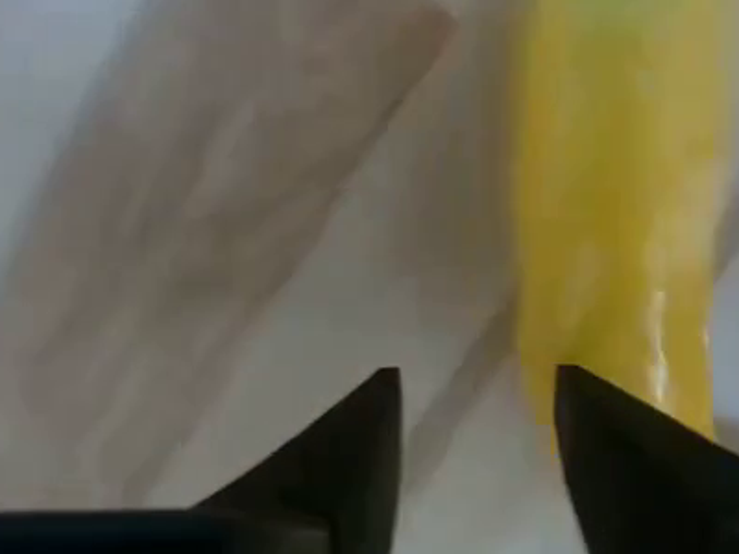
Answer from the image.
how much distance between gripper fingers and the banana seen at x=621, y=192 4.9 cm
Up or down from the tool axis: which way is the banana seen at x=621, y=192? up
